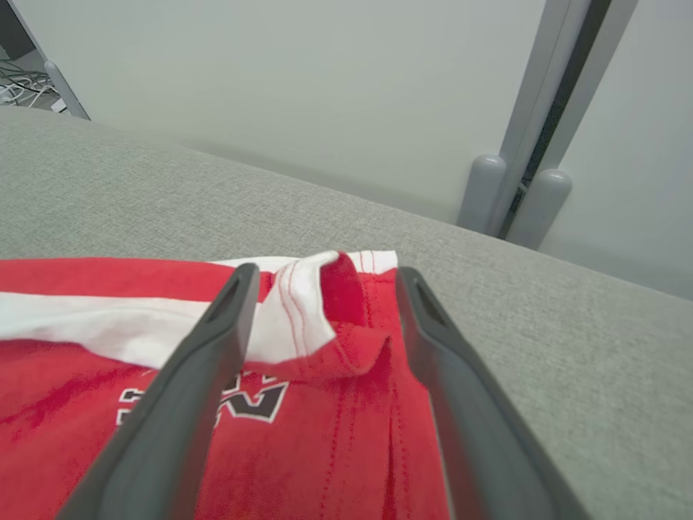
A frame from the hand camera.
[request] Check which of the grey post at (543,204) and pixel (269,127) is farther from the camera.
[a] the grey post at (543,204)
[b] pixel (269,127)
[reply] b
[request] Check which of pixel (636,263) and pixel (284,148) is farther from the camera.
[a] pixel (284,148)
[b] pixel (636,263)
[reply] a
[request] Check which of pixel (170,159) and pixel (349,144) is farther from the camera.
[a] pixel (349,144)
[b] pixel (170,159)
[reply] a
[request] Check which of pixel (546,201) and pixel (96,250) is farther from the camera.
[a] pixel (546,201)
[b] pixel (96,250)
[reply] a
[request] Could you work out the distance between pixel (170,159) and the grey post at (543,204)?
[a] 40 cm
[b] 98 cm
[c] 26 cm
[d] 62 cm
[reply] a
